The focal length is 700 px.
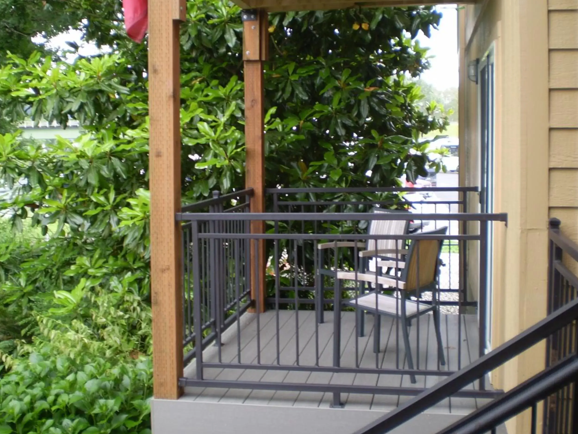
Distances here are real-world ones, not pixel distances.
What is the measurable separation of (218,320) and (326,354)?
81cm

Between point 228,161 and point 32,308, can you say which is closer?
point 228,161

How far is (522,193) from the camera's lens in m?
3.16

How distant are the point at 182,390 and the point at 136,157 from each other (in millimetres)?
2749

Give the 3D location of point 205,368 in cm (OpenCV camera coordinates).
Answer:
(-51, 93, 429)

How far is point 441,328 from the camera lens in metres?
5.11

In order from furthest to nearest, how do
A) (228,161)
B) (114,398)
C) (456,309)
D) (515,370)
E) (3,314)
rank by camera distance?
(456,309), (3,314), (228,161), (114,398), (515,370)

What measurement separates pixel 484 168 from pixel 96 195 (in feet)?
10.8

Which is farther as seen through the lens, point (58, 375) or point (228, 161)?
point (228, 161)

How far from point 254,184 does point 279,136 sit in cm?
98

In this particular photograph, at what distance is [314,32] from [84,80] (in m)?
2.27

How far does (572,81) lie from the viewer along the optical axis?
10.2 feet

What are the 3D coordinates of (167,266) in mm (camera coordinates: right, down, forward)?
(-675, 276, 3870)

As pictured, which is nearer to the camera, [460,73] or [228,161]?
[228,161]

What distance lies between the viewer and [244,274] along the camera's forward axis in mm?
5614

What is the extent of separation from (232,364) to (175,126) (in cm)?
137

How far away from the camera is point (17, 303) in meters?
6.95

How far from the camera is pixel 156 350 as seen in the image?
12.9 ft

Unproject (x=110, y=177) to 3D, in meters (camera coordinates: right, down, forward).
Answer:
(-1.56, -0.35, 6.05)

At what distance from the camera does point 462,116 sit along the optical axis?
22.3ft

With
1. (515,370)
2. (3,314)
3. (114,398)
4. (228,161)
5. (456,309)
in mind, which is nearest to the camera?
(515,370)

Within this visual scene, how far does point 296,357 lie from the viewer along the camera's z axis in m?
3.91

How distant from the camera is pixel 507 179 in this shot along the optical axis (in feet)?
11.5
